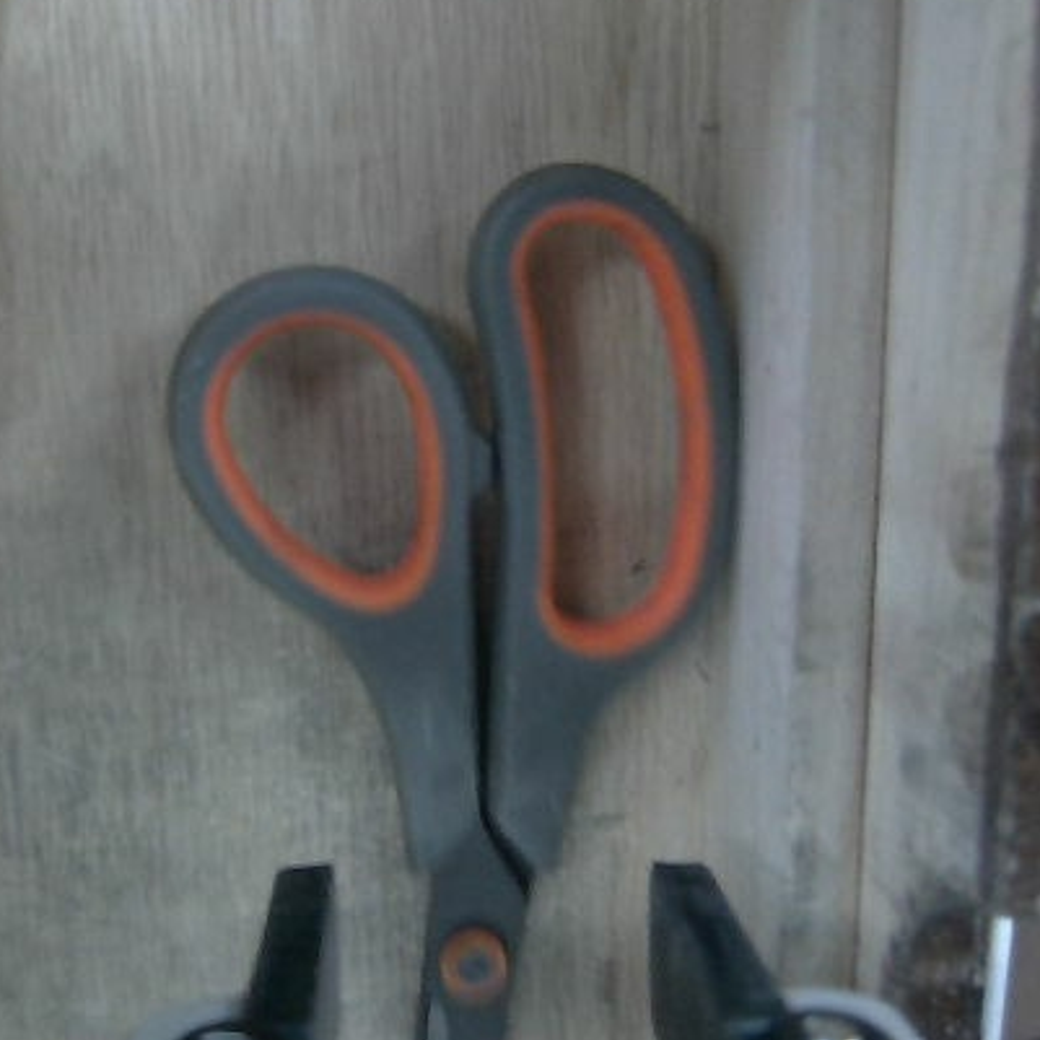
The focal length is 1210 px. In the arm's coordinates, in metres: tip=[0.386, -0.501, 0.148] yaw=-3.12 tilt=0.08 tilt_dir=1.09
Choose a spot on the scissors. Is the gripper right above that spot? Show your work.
Scissors: pixel (486, 758)
Where the gripper would land: (486, 847)
Error right in the picture: about 0.000 m
Error up in the picture: about 0.014 m
Picture right, in the arm's axes = (cos(yaw), sin(yaw)) = (cos(-3.12), sin(-3.12)) = (-1.000, -0.022)
Picture up, in the arm's axes = (-sin(yaw), cos(yaw)) = (0.022, -1.000)
Move = error right * picture right + error up * picture up = 0.000 * (-1.000, -0.022) + 0.014 * (0.022, -1.000) = (0.000, -0.014) m
Target = tip + move = (0.386, -0.501) + (0.000, -0.014) = (0.386, -0.515) m
Distance to move = sqrt(0.000^2 + (-0.014)^2) = 0.014 m
Lined up (within 0.02 m)? 0.014 < 0.02, so yes
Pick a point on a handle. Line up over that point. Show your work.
Handle: pixel (561, 662)
Where the gripper would land: (486, 847)
Error right in the picture: about 0.013 m
Error up in the picture: about 0.029 m
Picture right, in the arm's axes = (cos(yaw), sin(yaw)) = (cos(-3.12), sin(-3.12)) = (-1.000, -0.022)
Picture up, in the arm's axes = (-sin(yaw), cos(yaw)) = (0.022, -1.000)
Move = error right * picture right + error up * picture up = 0.013 * (-1.000, -0.022) + 0.029 * (0.022, -1.000) = (-0.012, -0.029) m
Target = tip + move = (0.386, -0.501) + (-0.012, -0.029) = (0.374, -0.530) m
Distance to move = sqrt((-0.012)^2 + (-0.029)^2) = 0.031 m
Lined up before the move (within 0.02 m)? 0.031 >= 0.02, so no
